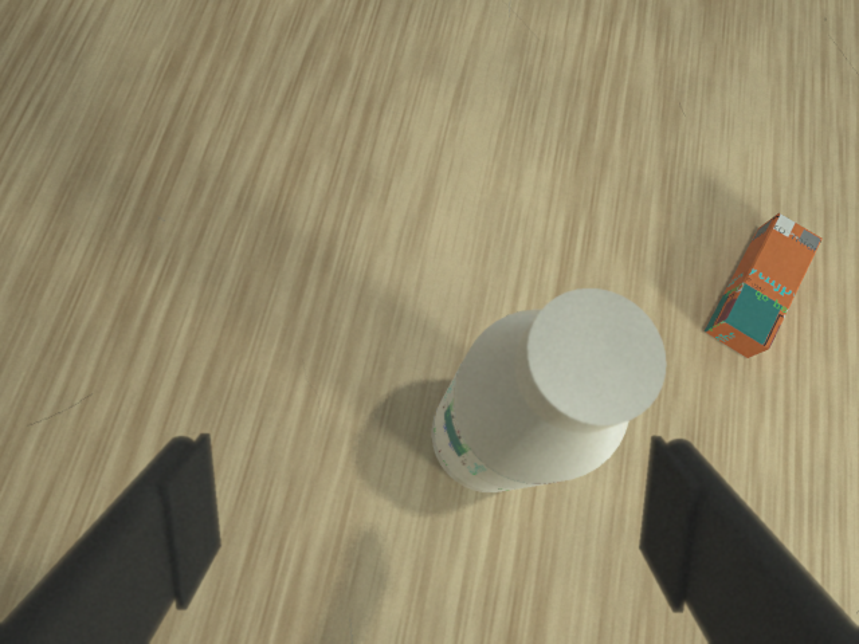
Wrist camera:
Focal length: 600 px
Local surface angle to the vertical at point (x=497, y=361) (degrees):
22
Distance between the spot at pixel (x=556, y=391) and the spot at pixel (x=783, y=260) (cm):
21
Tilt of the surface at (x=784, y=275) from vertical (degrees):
90
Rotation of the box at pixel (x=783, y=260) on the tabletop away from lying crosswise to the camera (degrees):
57
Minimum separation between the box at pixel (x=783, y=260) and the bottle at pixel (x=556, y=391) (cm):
9
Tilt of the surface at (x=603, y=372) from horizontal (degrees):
0
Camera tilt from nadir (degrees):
18
